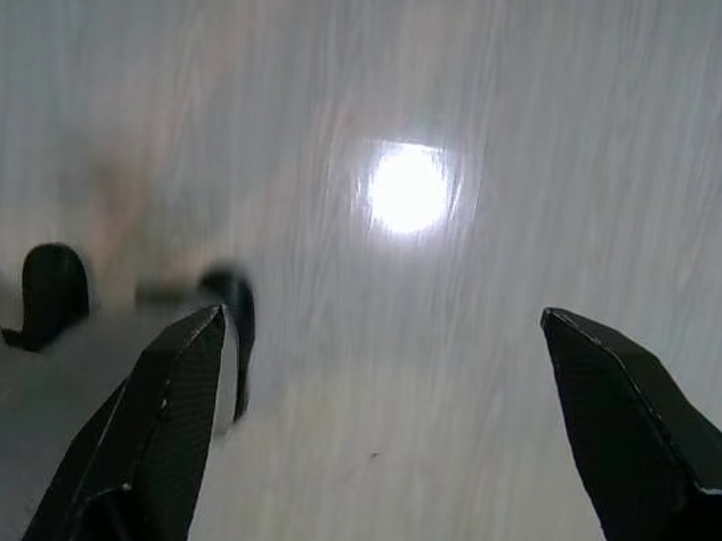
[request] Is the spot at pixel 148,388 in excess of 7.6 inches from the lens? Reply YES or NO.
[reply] NO.
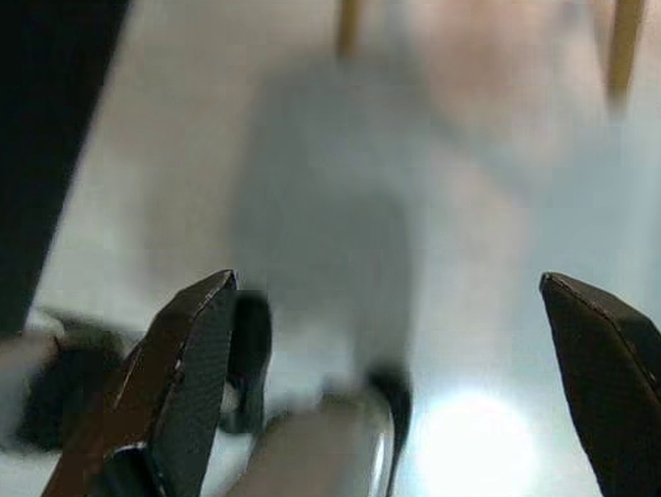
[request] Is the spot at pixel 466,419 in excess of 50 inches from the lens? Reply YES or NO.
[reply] NO.
